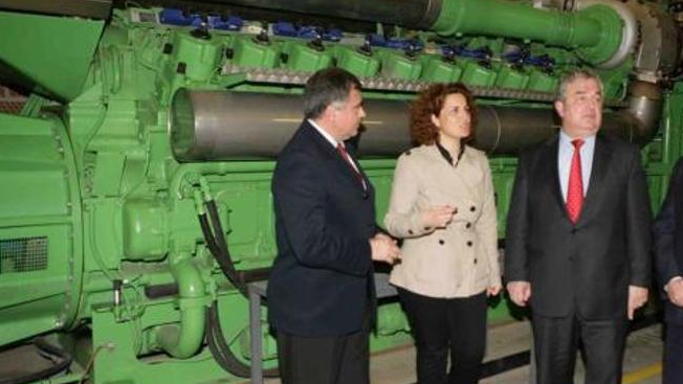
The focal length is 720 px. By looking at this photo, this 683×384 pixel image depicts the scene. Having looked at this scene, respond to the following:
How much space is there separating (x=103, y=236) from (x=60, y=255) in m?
0.22

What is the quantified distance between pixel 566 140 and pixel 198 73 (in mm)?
1891

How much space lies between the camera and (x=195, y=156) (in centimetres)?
364

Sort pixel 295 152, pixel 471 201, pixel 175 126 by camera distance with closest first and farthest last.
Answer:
pixel 295 152 < pixel 471 201 < pixel 175 126

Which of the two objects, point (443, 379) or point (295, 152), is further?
point (443, 379)

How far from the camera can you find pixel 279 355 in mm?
2742

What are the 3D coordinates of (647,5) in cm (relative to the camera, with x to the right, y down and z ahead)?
(250, -153, 569)

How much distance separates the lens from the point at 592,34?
519cm

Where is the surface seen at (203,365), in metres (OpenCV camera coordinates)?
(-0.79, 1.00, 4.17)

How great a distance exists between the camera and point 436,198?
3.05m

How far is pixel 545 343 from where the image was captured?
311 centimetres

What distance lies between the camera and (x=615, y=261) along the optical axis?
2.96m

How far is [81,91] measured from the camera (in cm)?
370

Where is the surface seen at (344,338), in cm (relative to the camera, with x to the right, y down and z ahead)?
(1, 55, 267)

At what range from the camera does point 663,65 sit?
18.2 ft

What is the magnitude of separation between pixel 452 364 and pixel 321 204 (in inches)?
45.5

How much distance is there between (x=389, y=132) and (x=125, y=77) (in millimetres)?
1458

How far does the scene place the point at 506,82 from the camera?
482cm

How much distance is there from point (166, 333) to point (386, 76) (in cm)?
190

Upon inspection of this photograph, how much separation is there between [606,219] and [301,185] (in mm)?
1341

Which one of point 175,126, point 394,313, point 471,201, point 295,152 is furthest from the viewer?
point 394,313

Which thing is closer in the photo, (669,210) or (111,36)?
(669,210)

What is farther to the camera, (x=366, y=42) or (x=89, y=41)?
(x=366, y=42)
